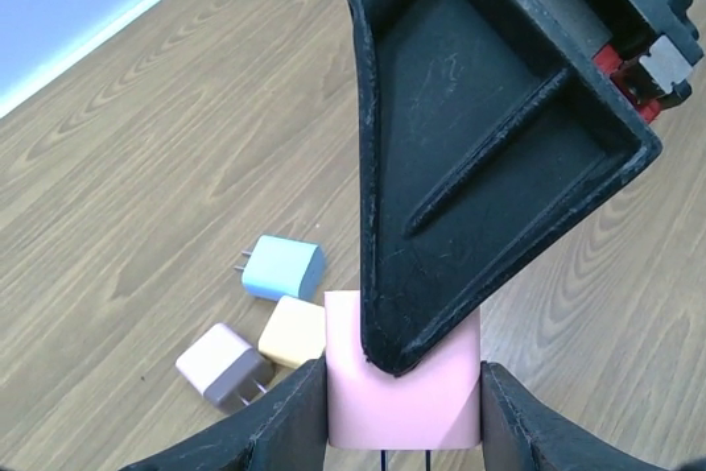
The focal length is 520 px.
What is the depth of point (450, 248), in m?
0.118
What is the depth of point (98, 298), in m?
0.373
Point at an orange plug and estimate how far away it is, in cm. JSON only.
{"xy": [293, 333], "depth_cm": 32.5}
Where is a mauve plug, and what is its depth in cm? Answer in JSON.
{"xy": [222, 366], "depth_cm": 31.7}
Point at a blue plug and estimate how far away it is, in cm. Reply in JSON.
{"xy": [284, 267], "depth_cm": 34.7}
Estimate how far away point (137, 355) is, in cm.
35.1
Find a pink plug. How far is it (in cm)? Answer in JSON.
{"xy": [403, 387], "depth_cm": 13.3}
